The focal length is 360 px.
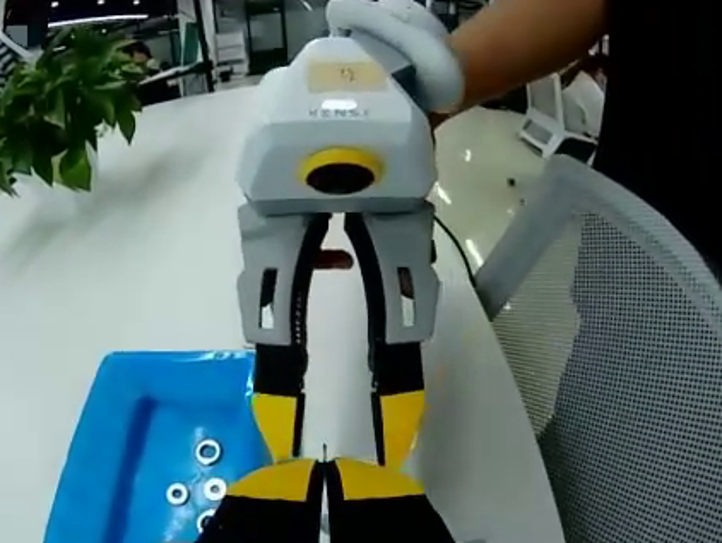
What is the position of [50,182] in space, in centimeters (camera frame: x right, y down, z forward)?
(-46.1, -14.8, 38.5)

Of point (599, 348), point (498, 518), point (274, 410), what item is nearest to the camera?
point (274, 410)

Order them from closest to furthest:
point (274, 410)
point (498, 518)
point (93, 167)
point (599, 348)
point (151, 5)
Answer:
point (274, 410), point (498, 518), point (599, 348), point (93, 167), point (151, 5)

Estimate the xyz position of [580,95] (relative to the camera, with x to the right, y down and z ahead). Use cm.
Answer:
(127.7, -101.5, 161.0)

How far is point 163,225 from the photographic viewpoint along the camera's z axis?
0.458 meters

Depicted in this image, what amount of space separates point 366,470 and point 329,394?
0.557 ft

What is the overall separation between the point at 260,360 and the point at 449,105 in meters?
0.131

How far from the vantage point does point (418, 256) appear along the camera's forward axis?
0.163m

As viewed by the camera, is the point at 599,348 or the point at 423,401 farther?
the point at 599,348

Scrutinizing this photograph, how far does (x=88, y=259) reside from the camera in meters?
0.394

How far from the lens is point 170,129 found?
92.4cm

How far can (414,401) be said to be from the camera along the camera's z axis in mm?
153

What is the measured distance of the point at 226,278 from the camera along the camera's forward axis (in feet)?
1.191

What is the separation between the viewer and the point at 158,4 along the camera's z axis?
11.748 feet

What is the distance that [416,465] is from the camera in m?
0.214

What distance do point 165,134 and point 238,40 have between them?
5.434m

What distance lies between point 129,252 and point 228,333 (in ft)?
0.739

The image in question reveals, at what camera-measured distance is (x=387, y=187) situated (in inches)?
5.17

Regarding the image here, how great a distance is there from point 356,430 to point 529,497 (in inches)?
5.27

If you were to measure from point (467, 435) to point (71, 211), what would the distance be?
72.9cm

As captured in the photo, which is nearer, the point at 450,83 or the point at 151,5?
the point at 450,83

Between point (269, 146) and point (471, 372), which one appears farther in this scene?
point (471, 372)

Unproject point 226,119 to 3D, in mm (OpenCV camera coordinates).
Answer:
(-388, -463, 961)
